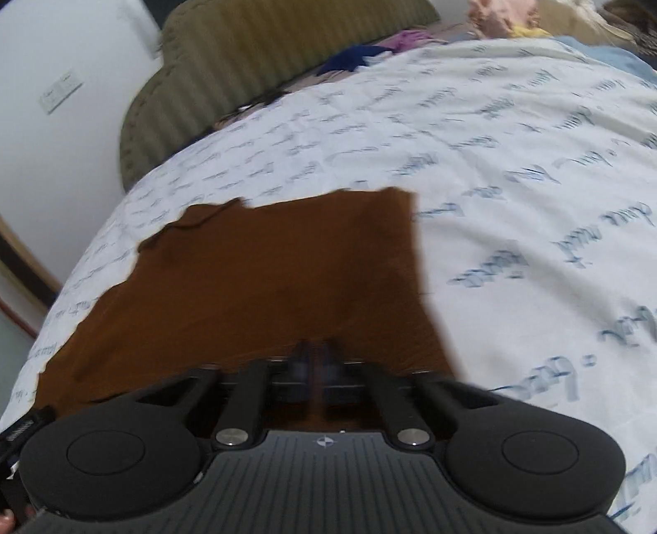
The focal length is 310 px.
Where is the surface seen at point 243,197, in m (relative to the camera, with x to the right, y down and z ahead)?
(-0.094, -0.078, 0.330)

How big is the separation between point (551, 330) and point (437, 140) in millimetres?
207

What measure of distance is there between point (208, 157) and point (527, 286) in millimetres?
502

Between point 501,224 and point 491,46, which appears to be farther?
point 491,46

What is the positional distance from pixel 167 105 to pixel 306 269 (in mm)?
1090

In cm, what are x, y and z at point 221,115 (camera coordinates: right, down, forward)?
(-41.5, -59.5, 104.7)

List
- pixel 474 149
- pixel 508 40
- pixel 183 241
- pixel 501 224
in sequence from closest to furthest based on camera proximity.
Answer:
pixel 501 224 < pixel 474 149 < pixel 183 241 < pixel 508 40

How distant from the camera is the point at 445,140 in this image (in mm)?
253

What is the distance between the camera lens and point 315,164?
313 mm

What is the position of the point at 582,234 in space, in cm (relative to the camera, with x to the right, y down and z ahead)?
(14.6, -2.0, 13.2)

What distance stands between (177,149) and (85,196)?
1.329 feet

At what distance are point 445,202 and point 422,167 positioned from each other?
0.178 ft

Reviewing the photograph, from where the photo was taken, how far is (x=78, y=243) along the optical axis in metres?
0.894

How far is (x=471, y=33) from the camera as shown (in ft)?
2.980

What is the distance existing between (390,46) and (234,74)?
23.85 inches

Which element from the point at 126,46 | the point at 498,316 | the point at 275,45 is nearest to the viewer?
the point at 498,316

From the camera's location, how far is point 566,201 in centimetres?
15.1

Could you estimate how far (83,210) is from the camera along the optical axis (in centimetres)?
87.2

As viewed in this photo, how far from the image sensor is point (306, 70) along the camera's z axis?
3.868 feet

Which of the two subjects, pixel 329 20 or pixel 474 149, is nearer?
pixel 474 149

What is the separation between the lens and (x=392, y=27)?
132.6 cm

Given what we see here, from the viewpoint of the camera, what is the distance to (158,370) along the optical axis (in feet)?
0.590

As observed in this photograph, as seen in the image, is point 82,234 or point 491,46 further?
point 82,234
